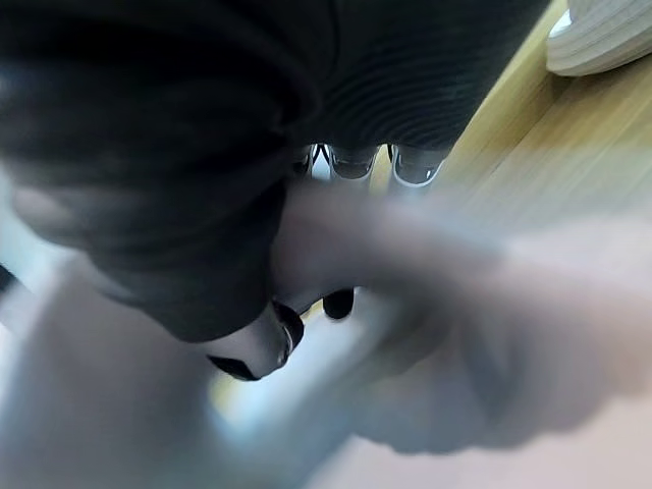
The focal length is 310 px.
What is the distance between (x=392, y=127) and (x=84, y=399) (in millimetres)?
112

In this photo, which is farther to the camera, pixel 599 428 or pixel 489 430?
pixel 489 430

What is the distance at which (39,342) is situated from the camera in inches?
3.22

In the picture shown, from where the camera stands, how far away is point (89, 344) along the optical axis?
83 millimetres

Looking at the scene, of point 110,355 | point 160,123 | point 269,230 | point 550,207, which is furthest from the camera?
point 550,207

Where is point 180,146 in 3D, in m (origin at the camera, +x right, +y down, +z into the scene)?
(-0.019, -0.015, 0.041)

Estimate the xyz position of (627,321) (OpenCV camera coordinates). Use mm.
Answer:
(82, 17, 80)

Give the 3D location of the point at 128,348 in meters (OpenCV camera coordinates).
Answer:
(-0.054, 0.026, 0.087)

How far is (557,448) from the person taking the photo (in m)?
0.075

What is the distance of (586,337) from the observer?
8.5 centimetres

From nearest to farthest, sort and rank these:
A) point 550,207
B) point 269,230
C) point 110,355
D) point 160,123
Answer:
point 160,123 → point 269,230 → point 110,355 → point 550,207

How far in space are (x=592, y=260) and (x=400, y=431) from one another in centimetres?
8.5

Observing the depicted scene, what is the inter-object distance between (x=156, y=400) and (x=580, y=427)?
12.0cm

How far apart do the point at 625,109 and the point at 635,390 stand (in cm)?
11.6

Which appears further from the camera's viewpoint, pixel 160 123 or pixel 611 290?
pixel 611 290

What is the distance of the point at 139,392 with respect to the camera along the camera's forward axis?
0.094 metres

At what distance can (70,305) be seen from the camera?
0.246ft

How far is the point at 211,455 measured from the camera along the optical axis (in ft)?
0.374

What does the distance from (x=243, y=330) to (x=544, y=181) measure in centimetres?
14.1

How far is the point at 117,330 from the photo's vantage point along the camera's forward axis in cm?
8.3

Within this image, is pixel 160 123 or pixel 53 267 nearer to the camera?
pixel 160 123

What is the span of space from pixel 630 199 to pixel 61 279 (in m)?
0.164

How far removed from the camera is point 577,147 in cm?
13.0
